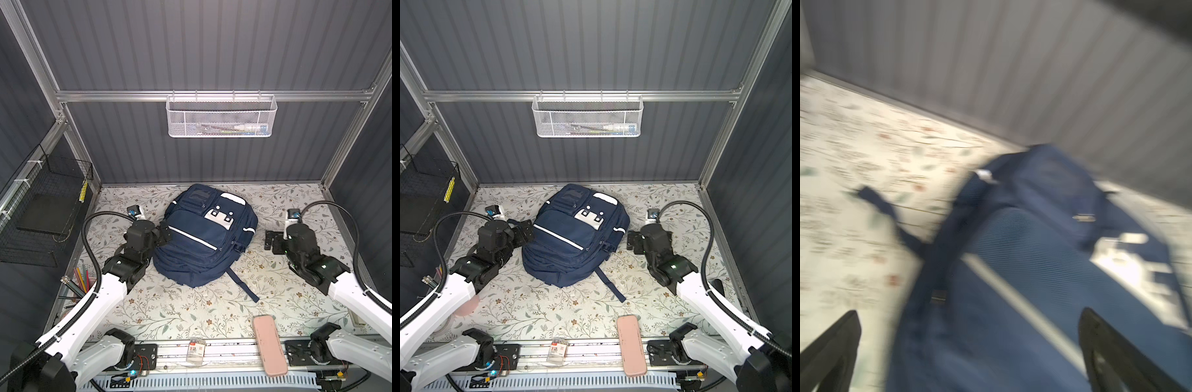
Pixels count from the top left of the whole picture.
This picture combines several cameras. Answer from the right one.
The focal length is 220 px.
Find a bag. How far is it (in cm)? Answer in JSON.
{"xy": [1026, 271], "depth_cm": 22.4}
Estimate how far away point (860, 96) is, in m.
0.47
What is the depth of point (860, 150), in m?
0.40
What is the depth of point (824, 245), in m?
0.29
